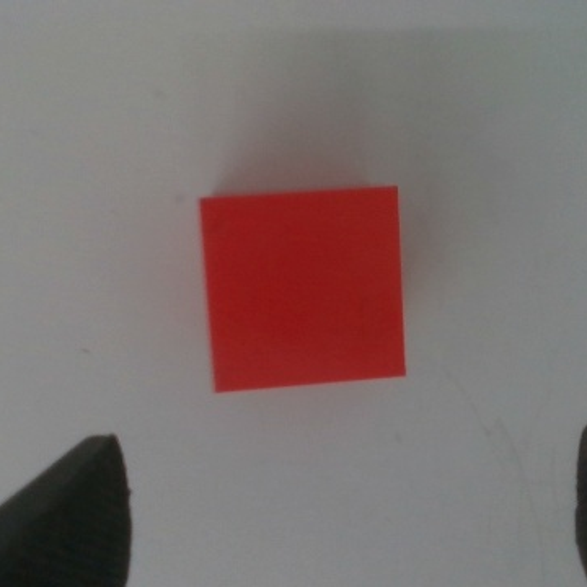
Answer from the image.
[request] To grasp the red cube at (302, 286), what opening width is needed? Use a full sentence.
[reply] To grasp the red cube at (302, 286), the gripper must open about 1.9 inches.
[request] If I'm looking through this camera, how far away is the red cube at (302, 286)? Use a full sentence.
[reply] From where the picture was taken, the red cube at (302, 286) is about 7.1 inches away.
